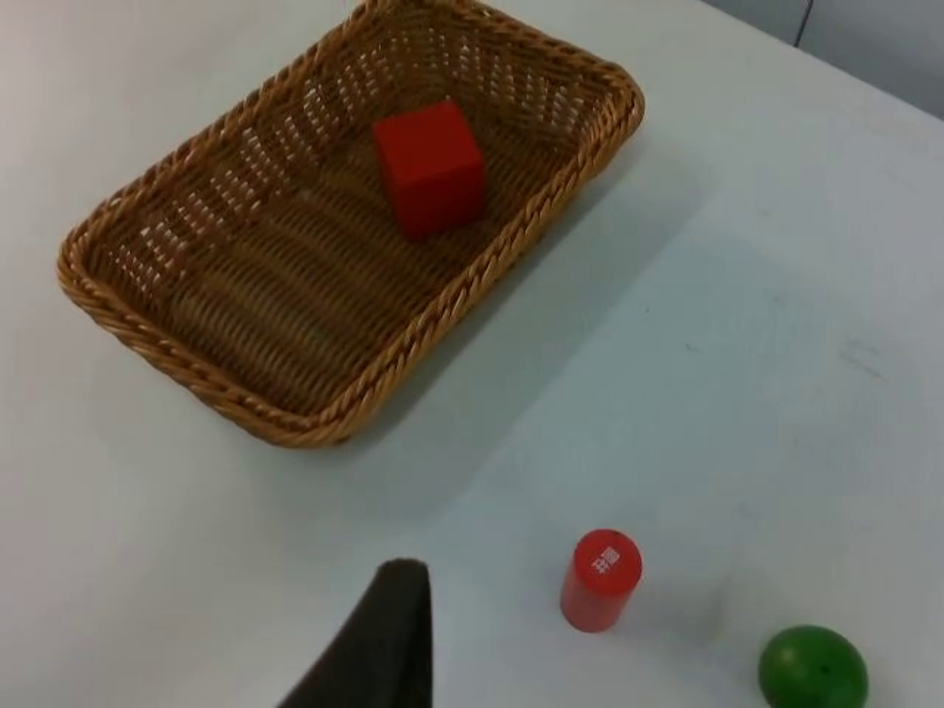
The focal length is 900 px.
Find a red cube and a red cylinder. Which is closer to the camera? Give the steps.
Red cube: at (428, 151), depth ≈ 47.8 cm
Red cylinder: at (605, 574), depth ≈ 36.9 cm
Depths: 36.9 < 47.8
Closer: red cylinder
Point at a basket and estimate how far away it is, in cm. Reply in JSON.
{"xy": [254, 266], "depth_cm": 50.9}
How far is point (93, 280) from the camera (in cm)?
44.2
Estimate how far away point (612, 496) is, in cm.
45.1
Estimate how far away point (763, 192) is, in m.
0.549
